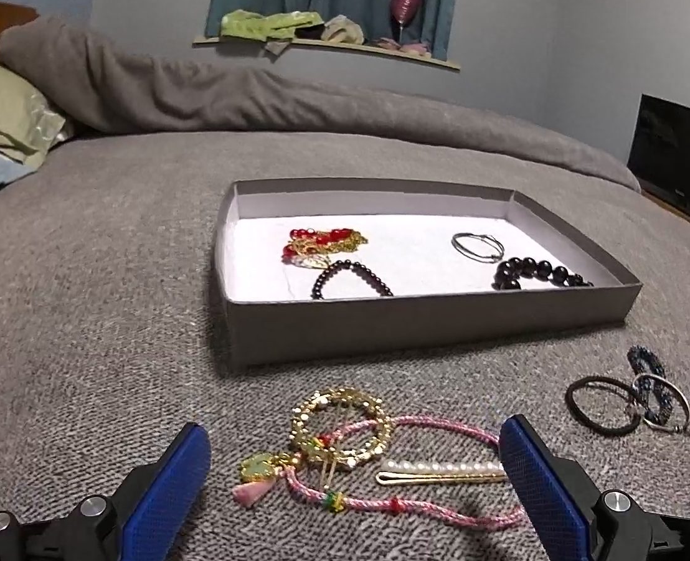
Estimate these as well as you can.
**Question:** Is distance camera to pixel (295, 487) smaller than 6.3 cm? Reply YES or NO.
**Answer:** NO

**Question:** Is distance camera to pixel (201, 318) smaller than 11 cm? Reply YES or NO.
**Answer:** NO

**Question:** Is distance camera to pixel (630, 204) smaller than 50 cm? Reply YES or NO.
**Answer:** NO

